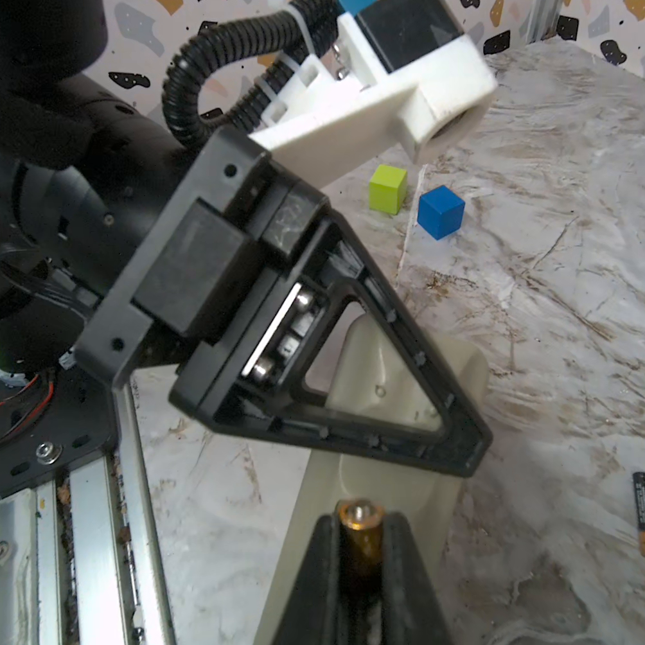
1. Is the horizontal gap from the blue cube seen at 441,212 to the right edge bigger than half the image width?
No
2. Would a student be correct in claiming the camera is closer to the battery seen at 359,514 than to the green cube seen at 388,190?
Yes
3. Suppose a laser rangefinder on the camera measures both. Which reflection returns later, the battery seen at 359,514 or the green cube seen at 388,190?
The green cube
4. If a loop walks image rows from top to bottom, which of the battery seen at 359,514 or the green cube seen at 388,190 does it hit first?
The green cube
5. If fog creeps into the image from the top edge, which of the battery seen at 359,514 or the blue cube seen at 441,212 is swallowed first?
The blue cube
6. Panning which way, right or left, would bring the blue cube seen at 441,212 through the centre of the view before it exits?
Right
